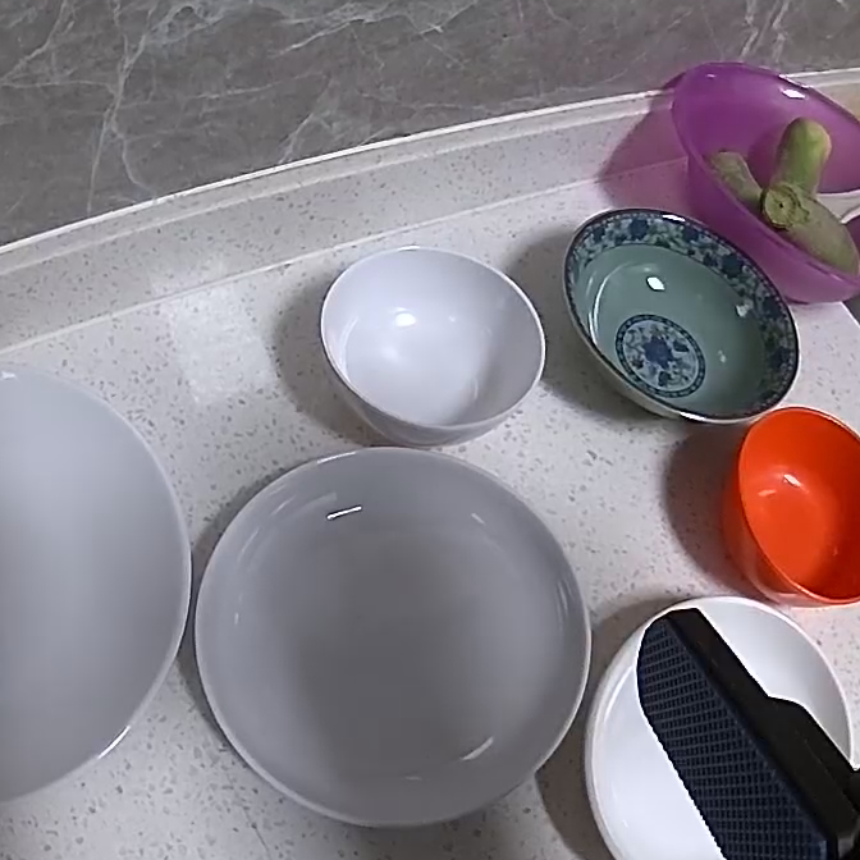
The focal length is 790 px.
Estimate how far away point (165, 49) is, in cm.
32.2
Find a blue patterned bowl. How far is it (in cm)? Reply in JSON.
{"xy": [682, 328], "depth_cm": 44.3}
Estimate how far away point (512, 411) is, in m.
0.38
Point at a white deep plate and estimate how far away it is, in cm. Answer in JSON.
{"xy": [389, 634], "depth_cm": 34.4}
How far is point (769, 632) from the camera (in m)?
0.34
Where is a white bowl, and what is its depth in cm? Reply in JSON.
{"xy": [429, 353], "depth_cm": 42.7}
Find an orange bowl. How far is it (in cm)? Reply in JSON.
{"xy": [819, 504], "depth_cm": 38.0}
